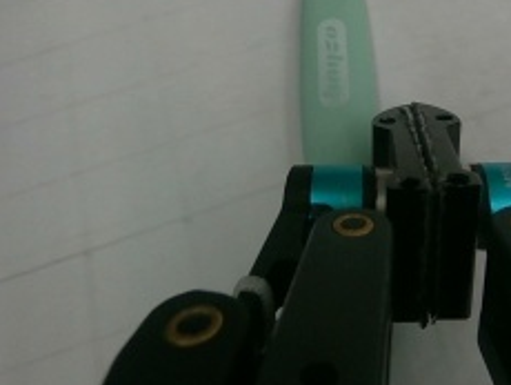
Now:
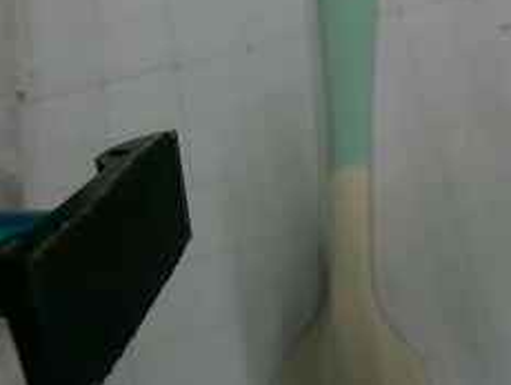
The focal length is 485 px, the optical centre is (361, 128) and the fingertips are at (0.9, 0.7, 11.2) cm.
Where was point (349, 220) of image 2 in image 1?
out of view
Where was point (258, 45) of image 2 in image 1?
[198, 214]
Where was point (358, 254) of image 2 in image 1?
out of view
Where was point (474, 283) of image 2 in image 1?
out of view
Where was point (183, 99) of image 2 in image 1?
[96, 298]
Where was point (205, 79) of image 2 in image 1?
[126, 268]
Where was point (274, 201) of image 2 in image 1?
out of view
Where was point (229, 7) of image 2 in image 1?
[160, 164]
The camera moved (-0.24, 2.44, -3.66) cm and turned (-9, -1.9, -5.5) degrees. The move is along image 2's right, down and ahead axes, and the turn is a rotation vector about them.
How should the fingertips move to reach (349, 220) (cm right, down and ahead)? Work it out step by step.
Same point in image 1: out of view, so can't triangulate
Depth by eye ≈ 13.4 cm
Right of the camera = (x - centre x) × depth / focal length = (349 - 361) × 13.4 / 485 = -0.3 cm
Down from the camera = (y - centre y) × depth / focal length = (220 - 128) × 13.4 / 485 = 2.5 cm
From the fingertips = (right, down, depth) - fingertips = (-0.3, 2.5, 13.4) - (0.9, 0.7, 11.2) = (-1.2, 1.8, 2.2) cm
Is that point where the fingertips would close? no
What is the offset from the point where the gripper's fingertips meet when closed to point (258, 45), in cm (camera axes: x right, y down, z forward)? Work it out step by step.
Same point in image 1: (198, 214)
Lens distortion: small
Without the rotation = (198, 214) rotated by (9, 1.9, 5.5) degrees = (214, 122)
Disparity in y = 122 - 45 = 77 px
Pixels from centre = 122 - 128 = -6 px
Depth = (focal length × move down - pixels from centre × move ahead) / disparity = (485 × 2.44 - (-6) × (-3.66)) / 77 = (1183.4 - 21.96) / 77 = 1161.44 / 77 = 15.1 cm
Right of the camera = (x - centre x) × depth / focal length = (258 - 361) × 15.1 / 485 = -3.2 cm
Down from the camera = (y - centre y) × depth / focal length = (45 - 128) × 15.1 / 485 = -2.6 cm
From the fingertips = (right, down, depth) - fingertips = (-3.2, -2.6, 15.1) - (0.9, 0.7, 11.2) = (-4.1, -3.3, 3.9) cm
Is that point where the fingertips would close? no
